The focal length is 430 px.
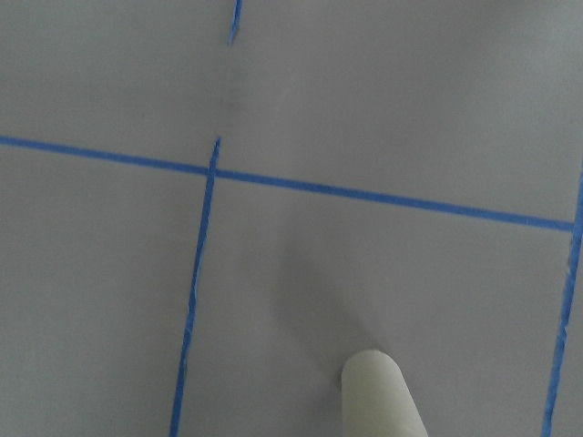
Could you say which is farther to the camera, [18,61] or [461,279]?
[18,61]

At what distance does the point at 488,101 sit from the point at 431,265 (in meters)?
0.189

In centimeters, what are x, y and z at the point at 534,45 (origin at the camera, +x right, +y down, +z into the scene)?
(26.3, -19.6, 46.3)

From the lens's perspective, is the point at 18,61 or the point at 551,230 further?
the point at 18,61

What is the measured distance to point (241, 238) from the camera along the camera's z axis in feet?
1.625

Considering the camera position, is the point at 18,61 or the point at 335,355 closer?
the point at 335,355

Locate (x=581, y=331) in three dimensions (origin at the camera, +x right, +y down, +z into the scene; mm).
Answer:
(304, 110, 447)

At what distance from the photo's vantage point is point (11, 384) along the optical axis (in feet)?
1.717

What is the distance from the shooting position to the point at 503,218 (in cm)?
46.0

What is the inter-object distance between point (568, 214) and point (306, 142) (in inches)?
11.45

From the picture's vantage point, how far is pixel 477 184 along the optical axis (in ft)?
1.527

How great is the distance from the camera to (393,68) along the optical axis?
18.91 inches

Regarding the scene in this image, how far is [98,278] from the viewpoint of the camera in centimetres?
51.5

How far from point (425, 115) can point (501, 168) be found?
0.100 m

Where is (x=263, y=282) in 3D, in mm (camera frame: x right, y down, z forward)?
(-31, 64, 490)

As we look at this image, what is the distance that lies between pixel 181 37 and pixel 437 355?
0.469 m

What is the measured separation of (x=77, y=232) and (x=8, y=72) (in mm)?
226

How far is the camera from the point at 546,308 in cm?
45.2

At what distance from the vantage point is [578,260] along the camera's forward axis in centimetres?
44.8

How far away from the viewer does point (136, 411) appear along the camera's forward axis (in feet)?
1.647

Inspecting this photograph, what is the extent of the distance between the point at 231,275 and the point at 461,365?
270 mm
